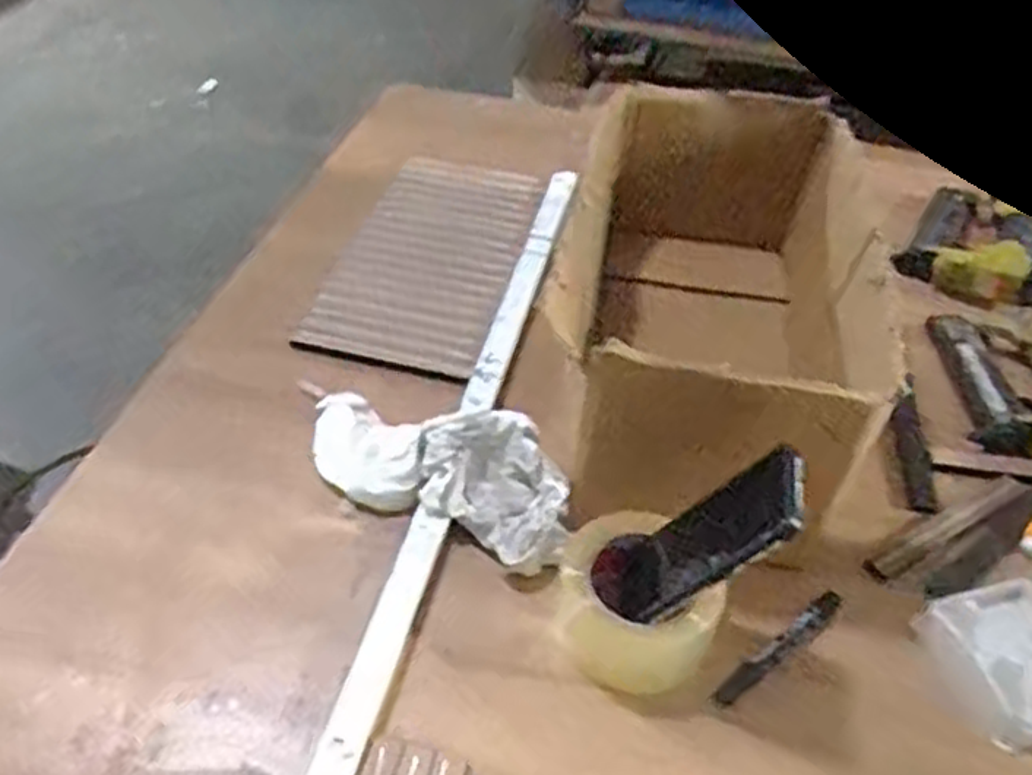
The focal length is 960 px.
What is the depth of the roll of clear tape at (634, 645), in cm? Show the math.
Edges: (640, 511), (640, 695)
Physical span ~ 12.8 cm
Span in the image = 695 - 511 = 184 px
Distance = focal length * physical span / span in the image = 960 * 12.8 / 184 = 66.8 cm
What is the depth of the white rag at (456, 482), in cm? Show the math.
Edges: (316, 404), (566, 514)
Physical span ~ 21.3 cm
Span in the image = sqrt((566 - 316)**2 + (514 - 404)**2) = 273 px
Distance = focal length * physical span / span in the image = 960 * 21.3 / 273 = 74.9 cm
